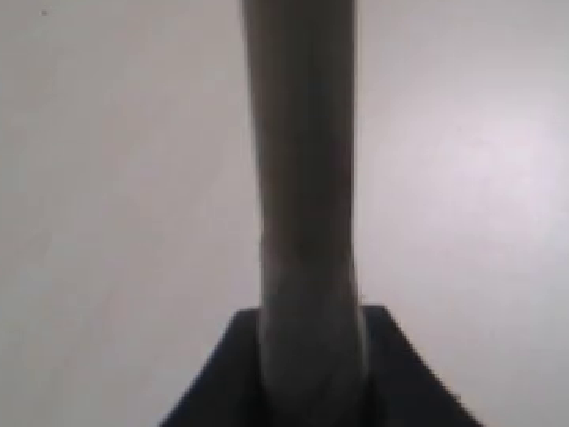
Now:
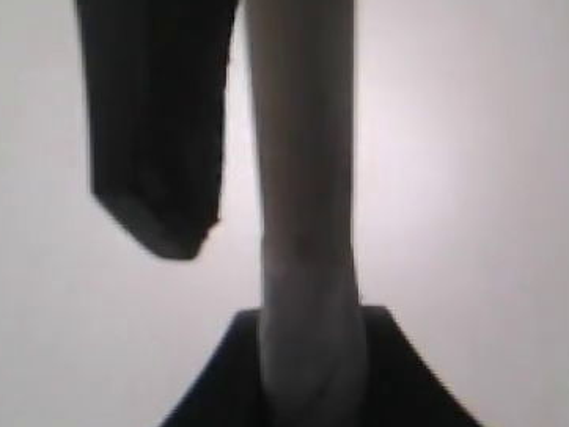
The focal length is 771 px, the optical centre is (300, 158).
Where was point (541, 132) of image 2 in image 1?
out of view
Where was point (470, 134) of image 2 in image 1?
out of view
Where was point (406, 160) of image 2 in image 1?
out of view
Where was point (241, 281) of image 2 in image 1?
[524, 289]
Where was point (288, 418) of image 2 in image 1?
on the gripper
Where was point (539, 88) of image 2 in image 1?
out of view
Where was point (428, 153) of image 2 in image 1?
out of view
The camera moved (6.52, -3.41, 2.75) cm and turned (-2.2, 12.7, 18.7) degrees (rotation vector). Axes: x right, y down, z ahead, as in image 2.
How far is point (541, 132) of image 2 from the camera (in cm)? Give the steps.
Match in image 1: out of view, so can't triangulate
Estimated depth ≈ 44.6 cm
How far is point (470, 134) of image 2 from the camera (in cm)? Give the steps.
Match in image 1: out of view, so can't triangulate
Estimated depth ≈ 44.4 cm
